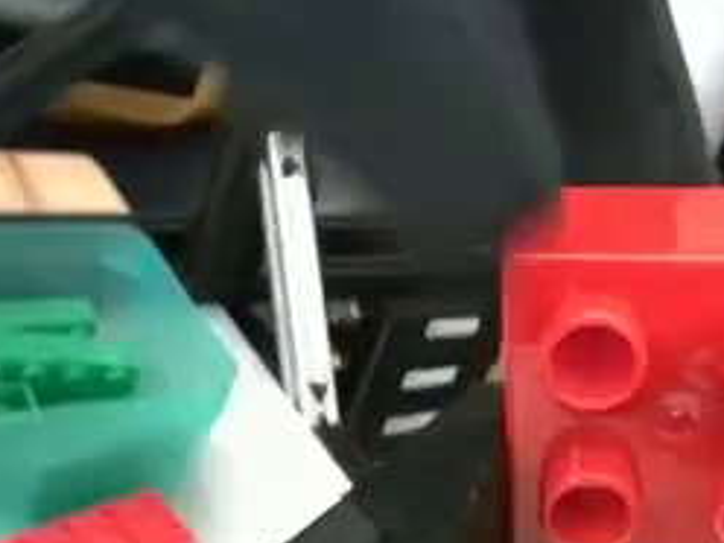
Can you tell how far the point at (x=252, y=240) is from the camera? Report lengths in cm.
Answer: 53.4 centimetres
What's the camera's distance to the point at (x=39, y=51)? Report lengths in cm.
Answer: 44.7 centimetres
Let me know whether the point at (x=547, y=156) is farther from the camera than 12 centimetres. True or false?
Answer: false
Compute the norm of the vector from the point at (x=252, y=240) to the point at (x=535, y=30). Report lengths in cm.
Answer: 40.9 centimetres
